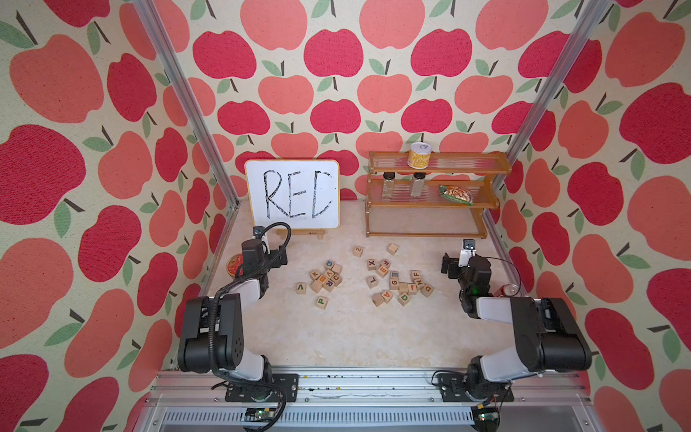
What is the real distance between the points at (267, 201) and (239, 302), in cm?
58.0
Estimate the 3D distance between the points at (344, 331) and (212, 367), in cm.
48.7
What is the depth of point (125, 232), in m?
0.655
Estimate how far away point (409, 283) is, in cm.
95.1
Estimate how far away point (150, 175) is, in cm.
73.9
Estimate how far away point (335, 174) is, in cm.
96.4
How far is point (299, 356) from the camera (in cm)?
81.6
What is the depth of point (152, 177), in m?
0.743
